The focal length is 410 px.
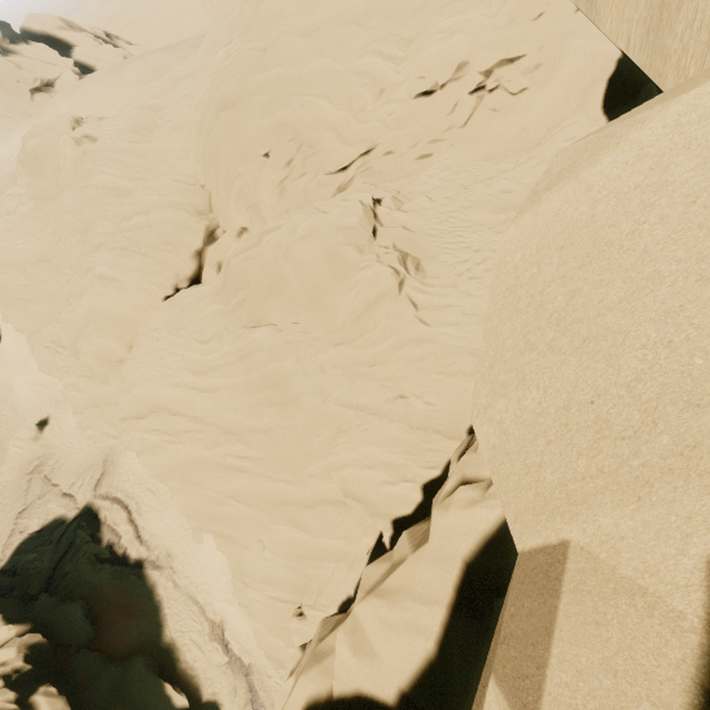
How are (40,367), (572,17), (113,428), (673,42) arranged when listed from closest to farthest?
(673,42)
(572,17)
(113,428)
(40,367)

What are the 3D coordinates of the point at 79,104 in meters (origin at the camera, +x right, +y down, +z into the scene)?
(-42.01, -38.08, 61.95)

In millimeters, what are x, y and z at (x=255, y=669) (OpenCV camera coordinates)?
(-5037, 15860, 20323)

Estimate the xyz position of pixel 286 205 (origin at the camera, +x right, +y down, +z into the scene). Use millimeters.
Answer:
(-3685, -7955, 22143)

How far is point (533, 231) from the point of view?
1732 mm

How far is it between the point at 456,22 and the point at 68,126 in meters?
28.1

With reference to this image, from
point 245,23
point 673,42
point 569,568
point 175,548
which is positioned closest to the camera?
point 569,568

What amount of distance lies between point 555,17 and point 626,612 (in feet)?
65.9

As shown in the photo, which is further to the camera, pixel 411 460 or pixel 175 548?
pixel 175 548

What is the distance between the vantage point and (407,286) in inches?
541

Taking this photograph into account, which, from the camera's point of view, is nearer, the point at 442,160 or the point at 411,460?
the point at 411,460

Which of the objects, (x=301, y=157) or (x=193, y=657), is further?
(x=193, y=657)

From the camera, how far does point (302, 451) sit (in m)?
17.0

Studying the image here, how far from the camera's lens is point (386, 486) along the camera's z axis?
41.7ft

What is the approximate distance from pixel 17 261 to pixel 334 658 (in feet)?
127

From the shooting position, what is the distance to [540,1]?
1521cm

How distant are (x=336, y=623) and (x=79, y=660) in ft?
72.7

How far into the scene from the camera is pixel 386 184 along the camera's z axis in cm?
2048

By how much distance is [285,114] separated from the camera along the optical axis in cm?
1870

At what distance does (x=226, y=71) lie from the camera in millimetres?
20049

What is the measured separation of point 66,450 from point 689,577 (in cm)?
4044

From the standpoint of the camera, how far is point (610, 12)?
194cm

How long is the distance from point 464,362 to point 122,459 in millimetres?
28590
